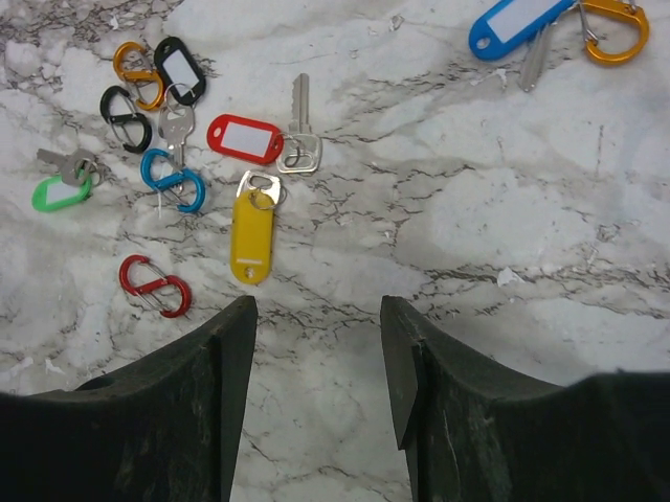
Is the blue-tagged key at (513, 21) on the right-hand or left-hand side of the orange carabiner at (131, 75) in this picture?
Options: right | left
right
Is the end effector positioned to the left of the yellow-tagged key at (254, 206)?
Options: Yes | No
No
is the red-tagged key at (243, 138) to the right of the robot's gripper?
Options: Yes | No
No
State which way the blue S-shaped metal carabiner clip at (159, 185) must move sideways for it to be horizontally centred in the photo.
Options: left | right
right
